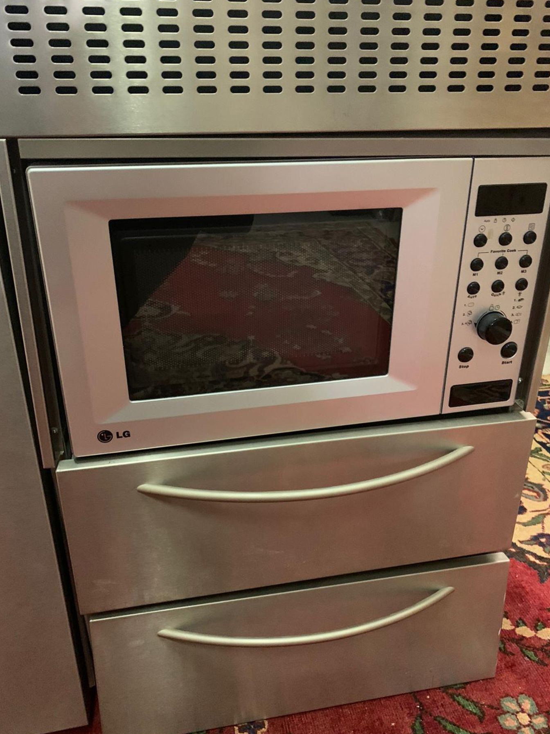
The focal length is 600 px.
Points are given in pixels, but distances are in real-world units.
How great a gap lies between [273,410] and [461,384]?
26 centimetres

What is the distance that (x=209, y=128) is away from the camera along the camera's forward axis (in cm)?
62

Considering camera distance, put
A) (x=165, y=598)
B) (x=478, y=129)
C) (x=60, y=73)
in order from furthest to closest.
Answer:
(x=165, y=598) → (x=478, y=129) → (x=60, y=73)

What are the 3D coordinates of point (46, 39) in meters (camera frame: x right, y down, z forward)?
(-0.21, -0.30, 0.56)

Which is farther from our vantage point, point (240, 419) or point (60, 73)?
point (240, 419)

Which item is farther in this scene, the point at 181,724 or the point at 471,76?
the point at 181,724

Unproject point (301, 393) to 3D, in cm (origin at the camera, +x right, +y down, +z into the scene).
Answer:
(3, 3, 77)

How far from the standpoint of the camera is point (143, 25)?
1.86 feet

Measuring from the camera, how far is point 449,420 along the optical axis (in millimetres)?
831

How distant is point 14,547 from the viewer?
2.53 feet

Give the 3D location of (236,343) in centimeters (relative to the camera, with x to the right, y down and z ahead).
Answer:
(-5, -3, 74)

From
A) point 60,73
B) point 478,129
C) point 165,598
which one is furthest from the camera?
point 165,598

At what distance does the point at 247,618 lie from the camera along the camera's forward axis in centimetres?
88

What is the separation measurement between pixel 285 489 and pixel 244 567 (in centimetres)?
13

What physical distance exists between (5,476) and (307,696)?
0.59 metres

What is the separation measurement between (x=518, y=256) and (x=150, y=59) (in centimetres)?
48

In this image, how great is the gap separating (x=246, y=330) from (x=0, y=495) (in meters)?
0.36

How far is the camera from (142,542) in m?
0.79

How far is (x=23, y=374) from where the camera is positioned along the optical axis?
689 millimetres

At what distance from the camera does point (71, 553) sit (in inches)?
30.8

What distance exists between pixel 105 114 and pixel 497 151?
435 mm

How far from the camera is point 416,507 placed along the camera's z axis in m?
0.86

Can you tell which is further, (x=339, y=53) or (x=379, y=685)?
(x=379, y=685)
